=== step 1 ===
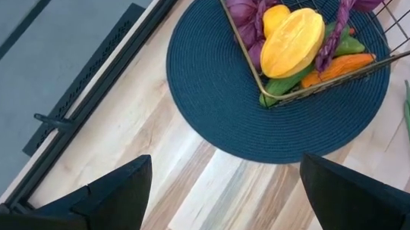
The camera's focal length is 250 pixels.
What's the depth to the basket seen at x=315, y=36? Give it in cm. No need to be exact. It's 31 centimeters away.
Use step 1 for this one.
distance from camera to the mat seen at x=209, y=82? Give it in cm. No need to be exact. Its depth is about 43 centimeters.
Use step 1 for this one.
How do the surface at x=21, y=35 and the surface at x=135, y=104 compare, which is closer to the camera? It's the surface at x=135, y=104.
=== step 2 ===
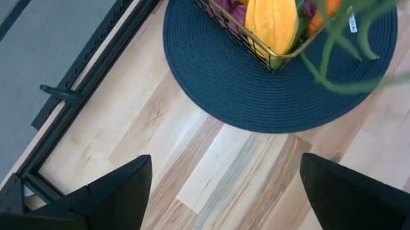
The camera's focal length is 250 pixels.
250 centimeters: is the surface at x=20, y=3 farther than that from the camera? Nope.
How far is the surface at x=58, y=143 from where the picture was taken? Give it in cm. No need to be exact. Maybe 42 centimeters.
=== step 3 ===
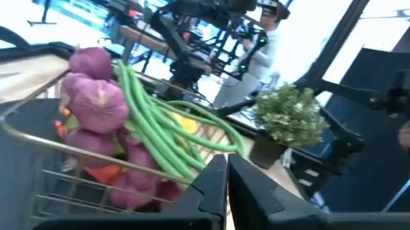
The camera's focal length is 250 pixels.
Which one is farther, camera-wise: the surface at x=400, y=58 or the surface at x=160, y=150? The surface at x=400, y=58, by depth.
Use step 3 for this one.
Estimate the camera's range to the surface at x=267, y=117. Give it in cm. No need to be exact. Maybe 61 centimeters.
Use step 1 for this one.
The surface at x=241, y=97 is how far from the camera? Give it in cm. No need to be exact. Looks like 42 centimeters.
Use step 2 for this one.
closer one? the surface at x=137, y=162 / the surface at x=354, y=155 The surface at x=137, y=162 is nearer.
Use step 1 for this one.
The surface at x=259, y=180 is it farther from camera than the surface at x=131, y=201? Yep.
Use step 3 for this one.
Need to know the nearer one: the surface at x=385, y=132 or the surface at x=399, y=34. The surface at x=385, y=132 is the nearer one.
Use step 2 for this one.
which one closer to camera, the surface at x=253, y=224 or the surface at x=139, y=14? The closer one is the surface at x=253, y=224.
